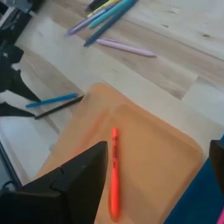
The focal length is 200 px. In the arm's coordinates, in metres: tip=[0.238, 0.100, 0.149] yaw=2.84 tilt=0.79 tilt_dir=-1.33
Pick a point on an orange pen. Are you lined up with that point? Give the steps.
Orange pen: at (114, 171)
Going straight down, the gripper lands at: (210, 162)
Offset right in the image ≈ -0.140 m
Offset up in the image ≈ -0.010 m
Image right, in the arm's axes = (cos(yaw), sin(yaw)) = (cos(2.84), sin(2.84)) = (-0.955, 0.297)
Image up, in the arm's axes = (-sin(yaw), cos(yaw)) = (-0.297, -0.955)
Move = offset right × image right + offset up × image up = -0.140 × (-0.955, 0.297) + (-0.010) × (-0.297, -0.955) = (0.137, -0.032) m
Goal = tip + move = (0.238, 0.100) + (0.137, -0.032) = (0.375, 0.068) m
Distance to move = √(0.137² + (-0.032)²) = 0.141 m
Lined up (within 0.02 m)? 0.141 ≥ 0.02, so no
